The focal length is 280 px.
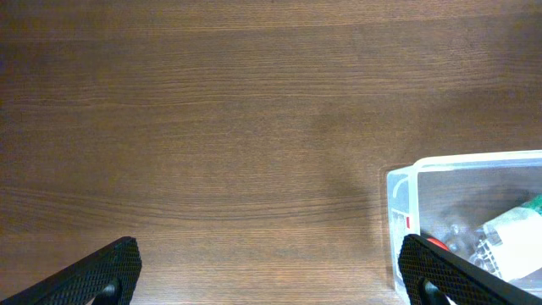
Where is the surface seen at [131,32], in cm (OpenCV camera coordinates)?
(-20.8, -17.8, 40.4)

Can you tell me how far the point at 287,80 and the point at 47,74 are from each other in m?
0.355

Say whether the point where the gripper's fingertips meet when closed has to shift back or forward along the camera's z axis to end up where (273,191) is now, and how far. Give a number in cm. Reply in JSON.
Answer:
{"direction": "forward", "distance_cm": 27.7}

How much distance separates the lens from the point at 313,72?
0.386 metres

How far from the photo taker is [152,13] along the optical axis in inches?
15.96

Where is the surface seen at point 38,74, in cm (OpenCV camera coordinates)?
(-34.7, -11.7, 40.4)

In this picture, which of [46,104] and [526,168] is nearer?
[526,168]

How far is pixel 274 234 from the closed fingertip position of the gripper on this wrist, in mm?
282

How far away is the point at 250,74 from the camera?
1.279 ft

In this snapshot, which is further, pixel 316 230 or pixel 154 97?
pixel 154 97

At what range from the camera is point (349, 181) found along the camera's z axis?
0.370m

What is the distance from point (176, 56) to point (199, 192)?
0.199 m

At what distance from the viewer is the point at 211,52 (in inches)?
15.57

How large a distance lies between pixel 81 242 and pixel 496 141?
584 mm

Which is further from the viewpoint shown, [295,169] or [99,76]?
[99,76]

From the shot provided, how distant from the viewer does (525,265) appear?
0.319m

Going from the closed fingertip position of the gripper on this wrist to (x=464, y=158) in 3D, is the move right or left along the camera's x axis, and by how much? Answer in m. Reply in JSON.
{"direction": "right", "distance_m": 0.190}

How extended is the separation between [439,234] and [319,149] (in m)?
0.191

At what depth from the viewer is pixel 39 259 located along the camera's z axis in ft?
1.235

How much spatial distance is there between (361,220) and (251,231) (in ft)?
0.479

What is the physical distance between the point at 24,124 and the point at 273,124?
365 mm

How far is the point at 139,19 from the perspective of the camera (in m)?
0.405

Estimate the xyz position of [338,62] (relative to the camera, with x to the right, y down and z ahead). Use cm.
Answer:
(9.3, -12.8, 38.6)

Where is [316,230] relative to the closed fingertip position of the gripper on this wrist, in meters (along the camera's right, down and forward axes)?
(0.059, 0.070, 0.270)

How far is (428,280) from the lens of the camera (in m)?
0.080
